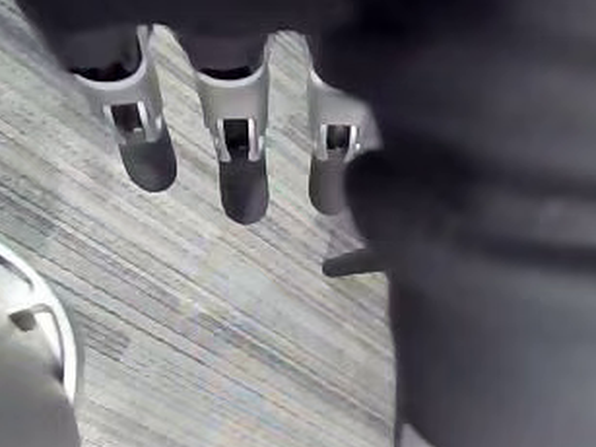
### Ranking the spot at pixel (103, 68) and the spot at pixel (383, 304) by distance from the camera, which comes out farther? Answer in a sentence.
Between the spot at pixel (103, 68) and the spot at pixel (383, 304), the more distant from the lens is the spot at pixel (383, 304).

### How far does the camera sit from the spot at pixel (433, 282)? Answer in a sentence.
The depth at the spot at pixel (433, 282) is 6.0 cm.

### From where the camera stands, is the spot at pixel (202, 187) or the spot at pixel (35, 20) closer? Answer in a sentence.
Depth-wise, of the spot at pixel (202, 187) and the spot at pixel (35, 20), the nearer is the spot at pixel (35, 20).

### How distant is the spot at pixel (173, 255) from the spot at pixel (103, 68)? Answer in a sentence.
From the spot at pixel (103, 68) to the spot at pixel (173, 255) it is 49.6 cm.

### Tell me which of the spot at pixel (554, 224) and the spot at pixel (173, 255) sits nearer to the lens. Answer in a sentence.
Of the spot at pixel (173, 255) and the spot at pixel (554, 224), the one nearer the lens is the spot at pixel (554, 224).

